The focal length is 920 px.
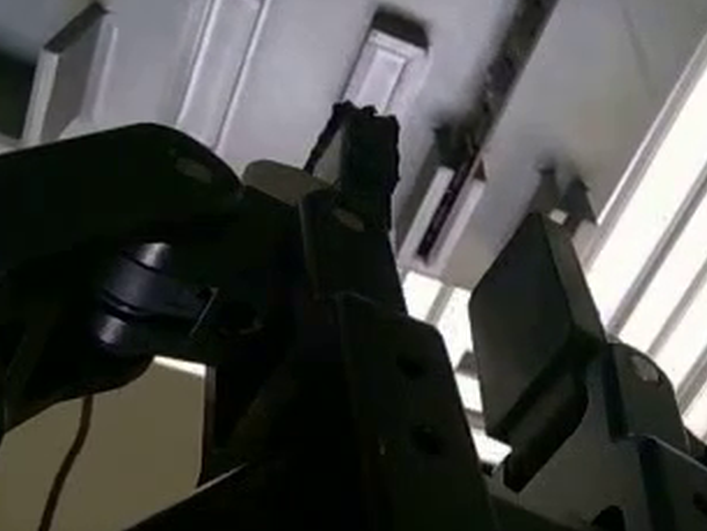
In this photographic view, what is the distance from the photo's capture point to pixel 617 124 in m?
0.270

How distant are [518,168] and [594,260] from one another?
48 mm

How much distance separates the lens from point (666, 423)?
106mm

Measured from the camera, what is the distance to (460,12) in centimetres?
25.5

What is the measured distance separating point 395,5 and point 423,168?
0.050m

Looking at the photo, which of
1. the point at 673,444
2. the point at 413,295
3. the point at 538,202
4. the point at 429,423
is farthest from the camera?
the point at 413,295

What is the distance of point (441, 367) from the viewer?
90 millimetres

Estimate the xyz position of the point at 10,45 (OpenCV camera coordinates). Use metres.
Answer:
(-0.098, -0.063, 0.266)

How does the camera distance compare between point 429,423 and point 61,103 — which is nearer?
point 429,423

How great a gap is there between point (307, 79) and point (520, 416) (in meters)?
0.165

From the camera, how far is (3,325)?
0.268ft

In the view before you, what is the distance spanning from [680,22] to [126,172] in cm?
20.1

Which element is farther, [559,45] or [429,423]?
[559,45]

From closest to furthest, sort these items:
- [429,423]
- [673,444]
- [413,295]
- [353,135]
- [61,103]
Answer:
[429,423], [673,444], [353,135], [61,103], [413,295]

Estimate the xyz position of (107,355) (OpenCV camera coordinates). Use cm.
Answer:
(-2.6, 1.0, 10.0)

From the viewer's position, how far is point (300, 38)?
26.0 cm

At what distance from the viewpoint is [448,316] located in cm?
31.7

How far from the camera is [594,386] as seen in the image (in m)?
0.111

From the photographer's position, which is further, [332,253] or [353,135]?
[353,135]

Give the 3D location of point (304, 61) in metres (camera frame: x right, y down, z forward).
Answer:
(-0.014, -0.059, 0.264)

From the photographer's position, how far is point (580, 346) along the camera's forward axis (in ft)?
0.385

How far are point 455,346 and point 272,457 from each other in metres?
0.239
